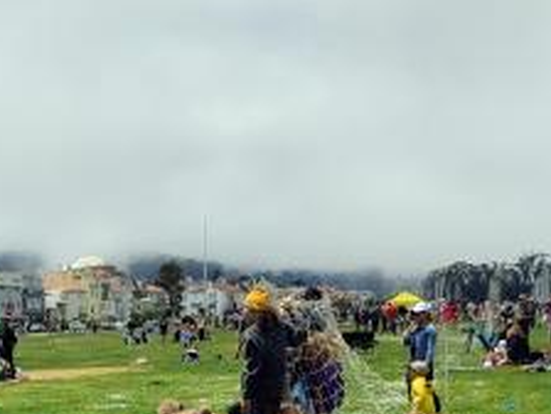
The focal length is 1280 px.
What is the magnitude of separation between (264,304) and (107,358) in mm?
39046

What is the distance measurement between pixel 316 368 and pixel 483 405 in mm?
8857

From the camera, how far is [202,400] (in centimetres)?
2628

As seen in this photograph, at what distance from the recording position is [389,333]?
2831 inches

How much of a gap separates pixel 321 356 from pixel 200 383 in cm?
1707

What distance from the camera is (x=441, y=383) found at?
29959 mm

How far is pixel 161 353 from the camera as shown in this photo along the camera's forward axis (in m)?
54.5

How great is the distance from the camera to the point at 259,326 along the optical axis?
1434cm

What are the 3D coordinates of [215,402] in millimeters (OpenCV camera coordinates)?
(-1198, 3903, 25542)

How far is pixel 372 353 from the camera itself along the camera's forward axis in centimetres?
4446

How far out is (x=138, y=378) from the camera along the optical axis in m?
35.6

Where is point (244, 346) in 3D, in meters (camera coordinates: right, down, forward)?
(-0.34, 1.57, 14.41)

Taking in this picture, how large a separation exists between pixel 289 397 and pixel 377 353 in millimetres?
31069

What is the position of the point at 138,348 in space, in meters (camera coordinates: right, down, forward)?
(-6.71, 6.98, 63.22)

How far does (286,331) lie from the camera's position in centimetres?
1495

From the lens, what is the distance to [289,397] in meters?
14.5

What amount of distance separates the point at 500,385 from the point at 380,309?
47920 mm
